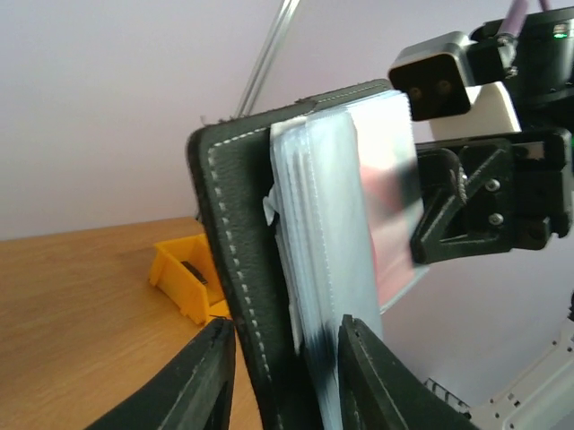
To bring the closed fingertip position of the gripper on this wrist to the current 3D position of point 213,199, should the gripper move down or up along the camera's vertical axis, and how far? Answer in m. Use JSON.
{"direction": "up", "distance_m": 0.037}

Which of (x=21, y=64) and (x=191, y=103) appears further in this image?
(x=191, y=103)

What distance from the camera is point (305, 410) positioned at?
97 mm

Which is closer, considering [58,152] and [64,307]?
[64,307]

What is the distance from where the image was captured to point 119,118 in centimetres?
66.8

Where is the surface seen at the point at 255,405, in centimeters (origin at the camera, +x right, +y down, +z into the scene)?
(-4.4, 29.2, 52.7)

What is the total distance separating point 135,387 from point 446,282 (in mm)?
632

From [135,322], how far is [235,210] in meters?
0.566

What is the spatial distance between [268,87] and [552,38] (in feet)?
2.447

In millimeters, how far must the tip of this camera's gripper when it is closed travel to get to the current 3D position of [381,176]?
84

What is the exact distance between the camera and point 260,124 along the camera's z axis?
90 mm

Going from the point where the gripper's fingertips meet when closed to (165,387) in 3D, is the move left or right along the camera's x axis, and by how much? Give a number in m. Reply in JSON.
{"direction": "left", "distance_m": 0.021}

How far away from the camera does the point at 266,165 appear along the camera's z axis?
90 mm

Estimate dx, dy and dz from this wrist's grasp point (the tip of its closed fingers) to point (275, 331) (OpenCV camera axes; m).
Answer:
(-0.003, -0.002, -0.003)

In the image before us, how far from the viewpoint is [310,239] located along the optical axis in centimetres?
9.2

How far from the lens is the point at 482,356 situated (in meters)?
0.741

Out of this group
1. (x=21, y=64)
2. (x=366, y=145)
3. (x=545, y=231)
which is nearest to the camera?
(x=366, y=145)

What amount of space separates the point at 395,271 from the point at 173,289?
55.5 cm

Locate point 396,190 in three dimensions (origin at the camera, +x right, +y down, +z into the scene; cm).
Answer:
(5.2, -1.0, 16.2)

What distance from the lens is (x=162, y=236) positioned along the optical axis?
846mm

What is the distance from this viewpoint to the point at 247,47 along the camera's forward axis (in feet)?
2.778

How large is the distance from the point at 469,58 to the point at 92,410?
51.6cm

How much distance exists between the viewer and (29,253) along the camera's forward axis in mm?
602

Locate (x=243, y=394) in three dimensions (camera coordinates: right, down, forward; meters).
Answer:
(-0.062, 0.280, 0.535)

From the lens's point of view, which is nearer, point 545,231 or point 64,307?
point 545,231

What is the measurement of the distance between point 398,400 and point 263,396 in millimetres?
46

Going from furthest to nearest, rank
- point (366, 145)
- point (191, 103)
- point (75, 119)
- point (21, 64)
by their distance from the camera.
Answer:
point (191, 103), point (75, 119), point (21, 64), point (366, 145)
